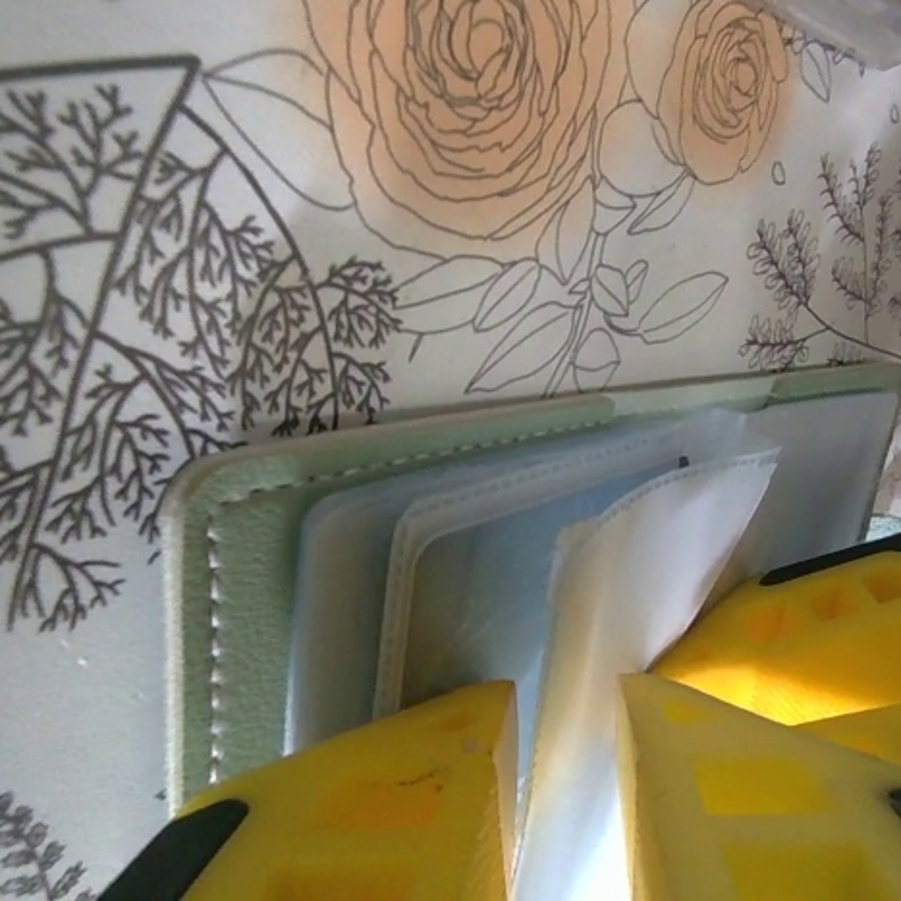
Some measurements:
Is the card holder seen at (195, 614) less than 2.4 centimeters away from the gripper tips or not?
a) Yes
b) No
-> b) No
